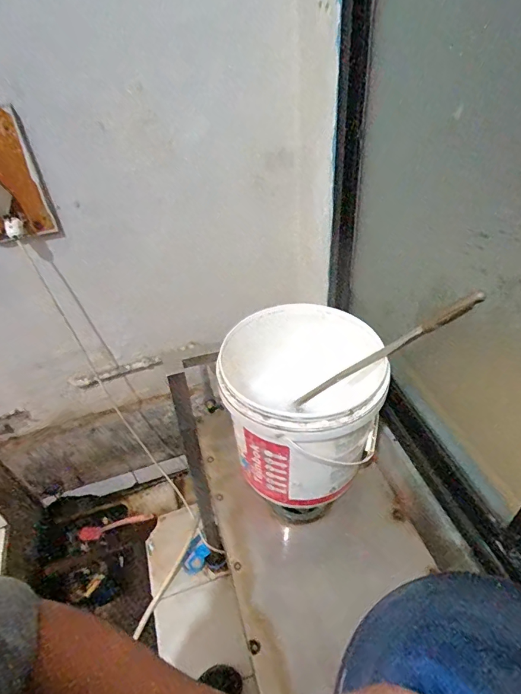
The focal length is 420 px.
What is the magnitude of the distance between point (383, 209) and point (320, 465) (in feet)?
1.92

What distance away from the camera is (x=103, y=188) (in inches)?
40.05

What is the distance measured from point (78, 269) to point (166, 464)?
84.4 centimetres

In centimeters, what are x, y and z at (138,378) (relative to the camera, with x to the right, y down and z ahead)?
(-40.2, 10.5, 139.9)

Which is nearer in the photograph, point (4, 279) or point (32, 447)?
point (4, 279)

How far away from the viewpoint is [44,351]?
126.7 centimetres

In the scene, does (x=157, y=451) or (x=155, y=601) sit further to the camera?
(x=157, y=451)

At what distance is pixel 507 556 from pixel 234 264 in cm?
104.5

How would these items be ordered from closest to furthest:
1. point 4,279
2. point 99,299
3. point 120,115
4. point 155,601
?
point 120,115, point 4,279, point 99,299, point 155,601

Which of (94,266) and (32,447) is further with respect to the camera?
(32,447)

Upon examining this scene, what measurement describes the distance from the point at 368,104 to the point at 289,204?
46.2cm

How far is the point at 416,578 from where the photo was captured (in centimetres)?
80.3

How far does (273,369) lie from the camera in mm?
948

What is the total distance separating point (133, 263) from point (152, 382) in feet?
1.35

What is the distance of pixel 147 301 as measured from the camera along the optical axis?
1.30m

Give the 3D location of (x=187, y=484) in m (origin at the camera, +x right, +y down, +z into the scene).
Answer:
(-0.288, 0.542, 1.666)

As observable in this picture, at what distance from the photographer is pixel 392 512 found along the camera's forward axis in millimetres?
855

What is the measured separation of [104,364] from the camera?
132.2cm

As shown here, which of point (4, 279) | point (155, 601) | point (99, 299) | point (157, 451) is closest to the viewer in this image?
point (4, 279)

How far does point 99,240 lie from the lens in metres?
1.14

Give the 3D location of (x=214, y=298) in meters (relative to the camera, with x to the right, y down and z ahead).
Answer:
(-0.153, -0.161, 1.409)

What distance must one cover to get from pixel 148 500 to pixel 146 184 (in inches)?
46.40

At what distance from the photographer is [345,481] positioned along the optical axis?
0.84m
